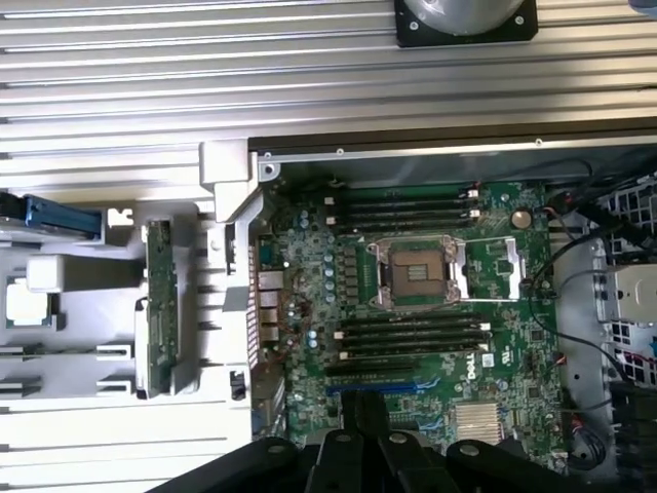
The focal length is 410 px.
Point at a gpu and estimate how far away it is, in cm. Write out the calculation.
Location: (157, 309)
Opposite edges: (161, 220), (163, 392)
Size in pixels = sqrt((163 - 161)**2 + (392 - 220)**2) = 172 px
Real size ~ 16.6 cm
Distance = focal length * real size / size in pixels = 410 * 16.6 / 172 = 39.6 cm
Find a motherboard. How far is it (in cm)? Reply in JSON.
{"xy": [431, 339], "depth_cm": 41.4}
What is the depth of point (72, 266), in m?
0.310
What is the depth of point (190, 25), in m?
0.460
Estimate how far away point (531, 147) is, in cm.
27.8
